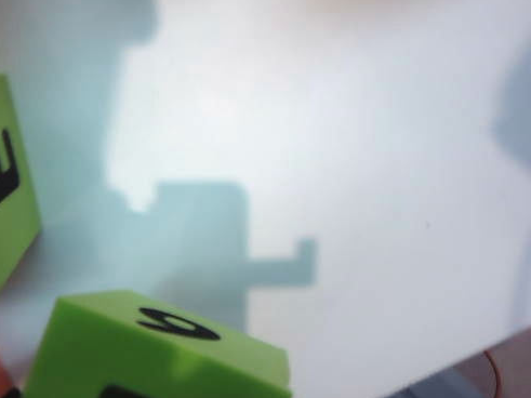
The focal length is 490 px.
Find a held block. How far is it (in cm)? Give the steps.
Pixel: (164, 375)
Edge pixels: (27, 381), (289, 381)
Size in pixels = 289 - 27 = 262 px
True size ≈ 5.3 cm
Depth = focal length · true size / size in pixels = 490 · 5.3 / 262 = 9.9 cm
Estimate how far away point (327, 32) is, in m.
0.15
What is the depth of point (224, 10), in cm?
15.0
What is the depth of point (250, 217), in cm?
17.1
